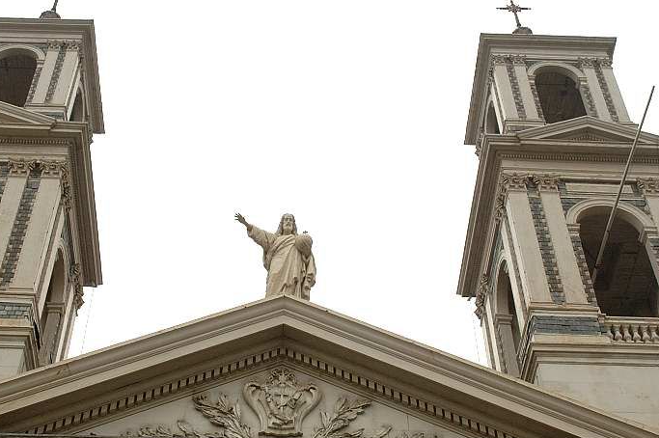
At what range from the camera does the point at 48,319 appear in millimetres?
25417

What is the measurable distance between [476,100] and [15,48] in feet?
44.5

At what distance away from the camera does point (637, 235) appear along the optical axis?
84.8ft

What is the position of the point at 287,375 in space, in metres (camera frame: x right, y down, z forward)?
(-0.71, 2.63, 17.70)

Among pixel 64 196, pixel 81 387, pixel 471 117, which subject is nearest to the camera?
pixel 81 387

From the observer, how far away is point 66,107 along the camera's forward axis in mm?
27573

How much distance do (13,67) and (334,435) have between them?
18792 millimetres

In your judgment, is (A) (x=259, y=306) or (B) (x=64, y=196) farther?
(B) (x=64, y=196)

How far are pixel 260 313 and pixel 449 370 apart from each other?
3.32 meters

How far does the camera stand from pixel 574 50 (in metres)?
31.4

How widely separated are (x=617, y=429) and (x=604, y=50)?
57.7ft

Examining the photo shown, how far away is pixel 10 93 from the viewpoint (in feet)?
103

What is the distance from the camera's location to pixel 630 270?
86.3 ft

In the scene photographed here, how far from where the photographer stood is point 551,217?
2453cm

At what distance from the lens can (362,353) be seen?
57.5 ft

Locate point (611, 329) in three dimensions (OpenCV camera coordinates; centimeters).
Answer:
(581, 228, 2191)

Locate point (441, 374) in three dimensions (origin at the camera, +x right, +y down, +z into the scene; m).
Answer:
(1.82, 2.53, 17.16)

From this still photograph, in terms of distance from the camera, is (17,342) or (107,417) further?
(17,342)

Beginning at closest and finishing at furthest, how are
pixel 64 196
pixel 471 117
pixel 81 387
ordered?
pixel 81 387 < pixel 64 196 < pixel 471 117

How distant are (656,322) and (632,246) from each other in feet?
14.4

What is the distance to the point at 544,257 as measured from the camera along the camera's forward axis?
922 inches

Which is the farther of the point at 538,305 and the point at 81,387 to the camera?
the point at 538,305

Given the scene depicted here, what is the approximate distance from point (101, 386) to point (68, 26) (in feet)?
55.3
